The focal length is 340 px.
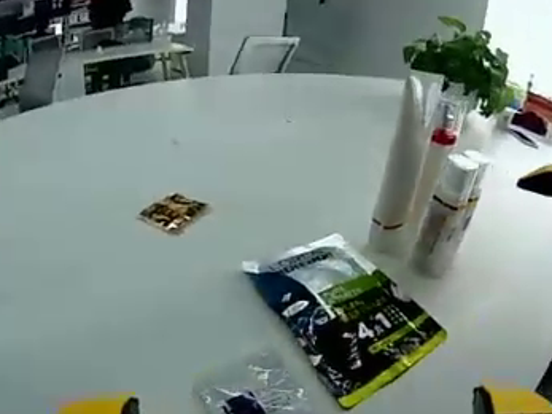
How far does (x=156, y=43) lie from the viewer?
2.826 metres

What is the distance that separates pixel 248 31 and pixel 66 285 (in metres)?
2.956

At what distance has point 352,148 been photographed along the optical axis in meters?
0.592

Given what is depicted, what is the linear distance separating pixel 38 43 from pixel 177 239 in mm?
4114

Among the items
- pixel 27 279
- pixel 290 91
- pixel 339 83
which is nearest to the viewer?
pixel 27 279

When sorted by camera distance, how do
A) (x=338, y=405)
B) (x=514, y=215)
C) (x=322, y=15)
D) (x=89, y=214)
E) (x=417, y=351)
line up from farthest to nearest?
(x=322, y=15) > (x=514, y=215) > (x=89, y=214) > (x=417, y=351) > (x=338, y=405)

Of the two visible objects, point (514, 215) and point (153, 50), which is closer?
point (514, 215)

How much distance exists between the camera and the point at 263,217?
0.382m

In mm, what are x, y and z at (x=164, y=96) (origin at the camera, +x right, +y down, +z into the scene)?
(-311, -312, 867)

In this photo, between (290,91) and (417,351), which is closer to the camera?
(417,351)

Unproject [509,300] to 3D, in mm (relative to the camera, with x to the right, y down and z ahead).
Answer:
(248, 93, 283)

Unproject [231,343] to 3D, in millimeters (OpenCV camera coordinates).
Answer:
(-34, 101, 234)

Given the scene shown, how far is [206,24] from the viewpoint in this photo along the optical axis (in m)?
2.558

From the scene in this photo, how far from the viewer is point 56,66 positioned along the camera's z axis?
59.18 inches

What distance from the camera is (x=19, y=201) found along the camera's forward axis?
384 millimetres

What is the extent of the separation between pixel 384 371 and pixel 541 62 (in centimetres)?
254.4

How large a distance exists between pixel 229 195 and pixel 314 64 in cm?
337.2

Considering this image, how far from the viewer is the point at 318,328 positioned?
0.246 metres

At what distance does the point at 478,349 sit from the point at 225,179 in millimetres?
368

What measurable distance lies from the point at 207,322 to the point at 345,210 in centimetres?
22.6

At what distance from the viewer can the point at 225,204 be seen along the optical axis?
15.74 inches

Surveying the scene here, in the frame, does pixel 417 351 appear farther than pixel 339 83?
No

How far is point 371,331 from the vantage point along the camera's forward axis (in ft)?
0.810
